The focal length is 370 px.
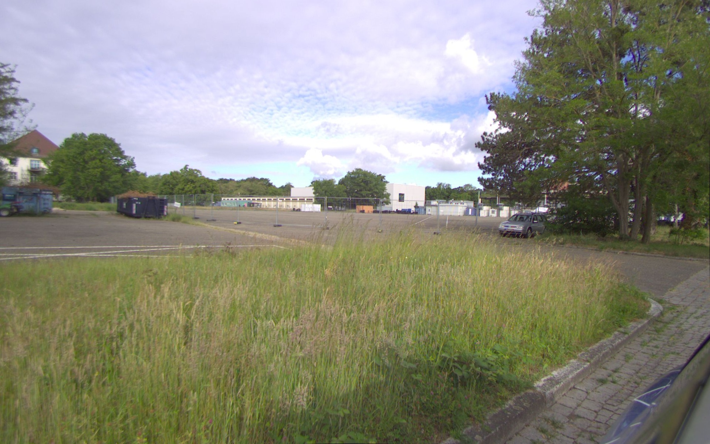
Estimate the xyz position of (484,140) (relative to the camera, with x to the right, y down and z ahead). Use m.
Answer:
(9.82, -5.43, 26.91)

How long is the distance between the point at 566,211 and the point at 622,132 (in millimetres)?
5100

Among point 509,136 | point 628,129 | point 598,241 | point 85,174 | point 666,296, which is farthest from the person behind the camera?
point 85,174

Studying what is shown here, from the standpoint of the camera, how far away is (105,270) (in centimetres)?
501

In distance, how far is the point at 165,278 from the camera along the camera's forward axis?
470 centimetres

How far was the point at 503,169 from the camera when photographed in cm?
2822

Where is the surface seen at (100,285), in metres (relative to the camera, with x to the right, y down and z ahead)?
(-3.18, 0.83, 4.67)

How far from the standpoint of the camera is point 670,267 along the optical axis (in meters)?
10.8

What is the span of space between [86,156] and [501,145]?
67.6 m

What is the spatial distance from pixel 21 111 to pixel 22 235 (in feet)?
56.0

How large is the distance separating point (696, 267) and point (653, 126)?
5581 millimetres

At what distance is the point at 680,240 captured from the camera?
706 inches

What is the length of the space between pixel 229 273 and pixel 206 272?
29 centimetres

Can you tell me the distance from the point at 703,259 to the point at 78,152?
7838 centimetres

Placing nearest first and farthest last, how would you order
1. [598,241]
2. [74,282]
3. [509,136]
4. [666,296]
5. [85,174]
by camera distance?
[74,282] → [666,296] → [598,241] → [509,136] → [85,174]

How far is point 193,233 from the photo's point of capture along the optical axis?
16158mm

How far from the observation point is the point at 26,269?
499cm

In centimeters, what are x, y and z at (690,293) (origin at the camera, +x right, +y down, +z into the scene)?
(713, 153, 769)

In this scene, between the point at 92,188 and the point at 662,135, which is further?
the point at 92,188

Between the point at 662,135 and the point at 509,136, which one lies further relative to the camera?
the point at 509,136

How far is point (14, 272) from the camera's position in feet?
15.1

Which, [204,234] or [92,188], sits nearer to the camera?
[204,234]

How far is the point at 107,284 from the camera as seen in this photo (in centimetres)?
468
